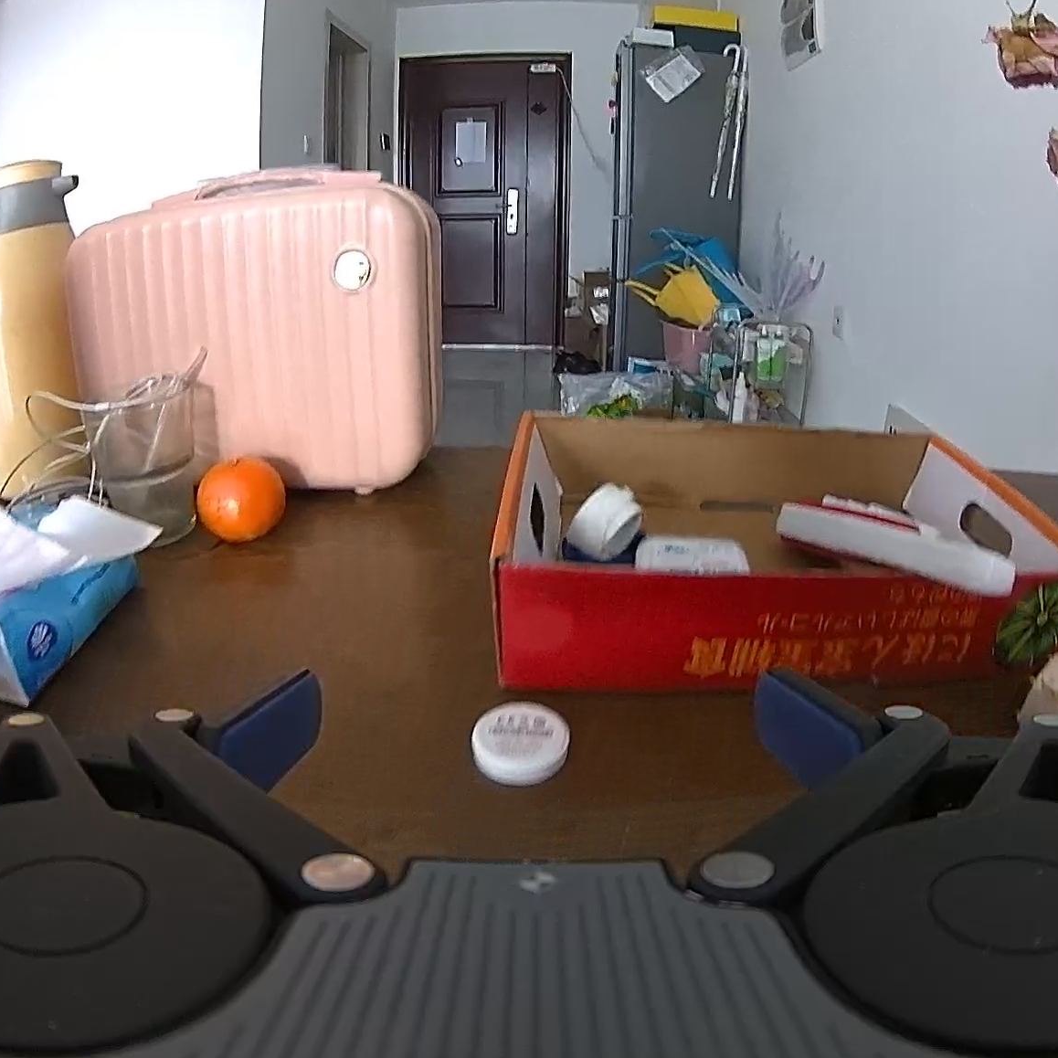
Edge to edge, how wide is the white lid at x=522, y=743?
Side to side, the width of the white lid at x=522, y=743 is about 41 mm.
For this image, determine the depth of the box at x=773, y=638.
The distance from the camera to the box at x=773, y=638 is 296 mm.
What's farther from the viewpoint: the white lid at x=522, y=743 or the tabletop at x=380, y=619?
Of the pair the white lid at x=522, y=743 and the tabletop at x=380, y=619, the one farther out is the tabletop.
